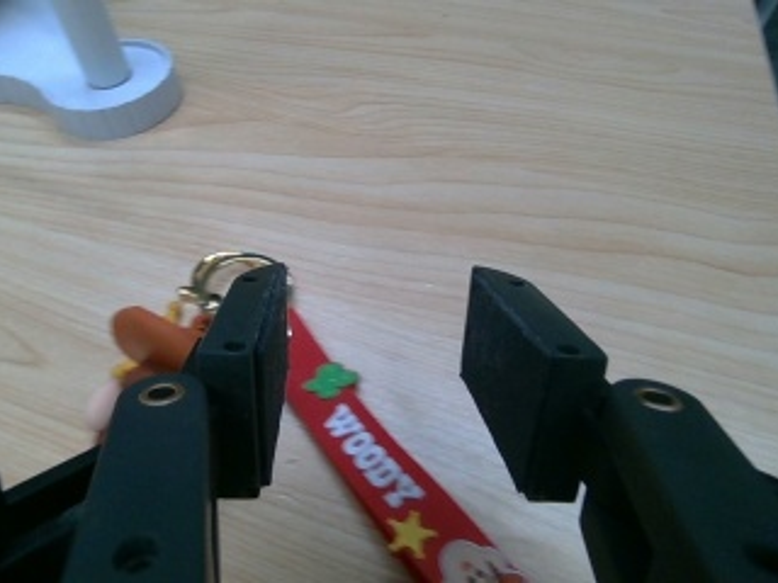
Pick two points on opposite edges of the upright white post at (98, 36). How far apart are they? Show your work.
True size ~ 1.8 cm
Edges: (73, 48), (113, 30)
Apparent size = sqrt((113 - 73)**2 + (48 - 30)**2) = 44 px
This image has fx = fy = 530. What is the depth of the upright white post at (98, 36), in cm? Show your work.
Depth = focal length * true size / apparent size = 530 * 1.8 / 44 = 21.7 cm
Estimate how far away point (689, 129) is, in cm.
21.7
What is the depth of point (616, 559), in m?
0.065
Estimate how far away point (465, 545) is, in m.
0.113
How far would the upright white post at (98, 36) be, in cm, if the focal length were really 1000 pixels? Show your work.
Depth = focal length * true size / apparent size = 1000 * 1.8 / 44 = 40.9 cm
